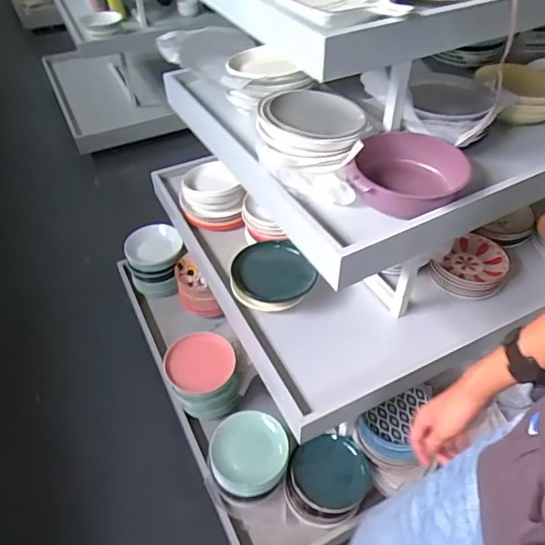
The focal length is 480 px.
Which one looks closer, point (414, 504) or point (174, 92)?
point (414, 504)

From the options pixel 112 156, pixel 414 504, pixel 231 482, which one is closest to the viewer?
pixel 414 504

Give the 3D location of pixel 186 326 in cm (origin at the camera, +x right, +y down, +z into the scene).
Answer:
(-29.4, 18.4, 162.6)

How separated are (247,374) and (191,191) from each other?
548 millimetres

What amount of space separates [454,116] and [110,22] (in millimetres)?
2237

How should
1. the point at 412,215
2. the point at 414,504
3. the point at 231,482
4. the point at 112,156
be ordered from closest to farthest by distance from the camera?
the point at 414,504, the point at 412,215, the point at 231,482, the point at 112,156

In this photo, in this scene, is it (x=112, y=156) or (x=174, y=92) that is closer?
(x=174, y=92)

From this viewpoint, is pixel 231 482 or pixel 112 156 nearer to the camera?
pixel 231 482

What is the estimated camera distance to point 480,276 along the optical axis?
3.826 ft

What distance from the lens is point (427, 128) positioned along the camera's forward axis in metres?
0.921

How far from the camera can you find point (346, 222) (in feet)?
2.807

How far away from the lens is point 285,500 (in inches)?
47.60

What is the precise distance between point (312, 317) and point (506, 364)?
0.619m

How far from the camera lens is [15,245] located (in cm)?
168.0

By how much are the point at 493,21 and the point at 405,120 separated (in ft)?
0.846

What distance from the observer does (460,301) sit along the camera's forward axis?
118.9cm

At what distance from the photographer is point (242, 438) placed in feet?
3.797

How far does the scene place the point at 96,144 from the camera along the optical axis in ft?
8.240

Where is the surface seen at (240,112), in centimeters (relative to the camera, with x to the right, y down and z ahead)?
(-6.9, -34.6, 102.8)

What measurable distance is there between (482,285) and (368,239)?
51.5 cm

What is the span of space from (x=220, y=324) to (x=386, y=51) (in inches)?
42.97

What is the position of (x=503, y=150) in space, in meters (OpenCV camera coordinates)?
(0.494, -0.260, 1.019)

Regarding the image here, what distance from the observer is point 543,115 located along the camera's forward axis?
1.042 metres
